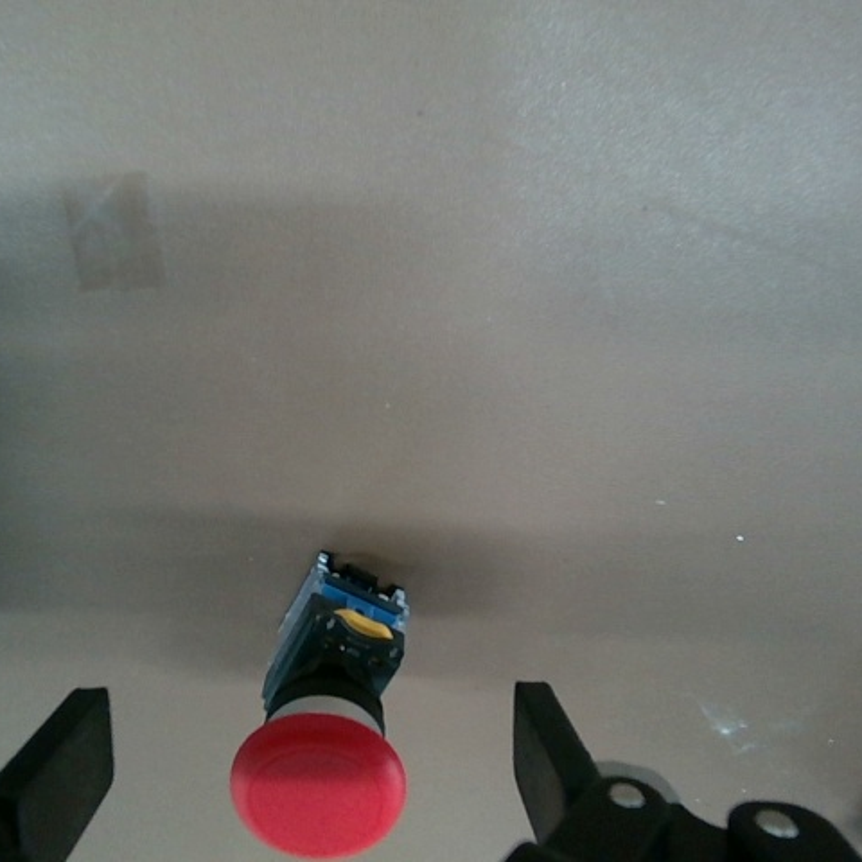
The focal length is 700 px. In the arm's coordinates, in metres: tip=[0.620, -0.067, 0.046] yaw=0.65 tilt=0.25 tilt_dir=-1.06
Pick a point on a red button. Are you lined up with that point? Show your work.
Red button: at (320, 782)
Spot straight below the gripper: (315, 701)
Error right in the picture ~ 0.003 m
Error up in the picture ~ -0.005 m
Picture right, in the arm's axes = (cos(yaw), sin(yaw)) = (cos(0.65), sin(0.65)) = (0.796, 0.605)
Picture up, in the arm's axes = (-sin(yaw), cos(yaw)) = (-0.605, 0.796)
Move = error right * picture right + error up * picture up = 0.003 * (0.796, 0.605) + (-0.005) * (-0.605, 0.796) = (0.005, -0.002) m
Goal = tip + move = (0.620, -0.067) + (0.005, -0.002) = (0.625, -0.069) m
Distance to move = sqrt(0.005**2 + (-0.002)**2) = 0.005 m
Lined up (within 0.02 m)? 0.005 < 0.02, so yes
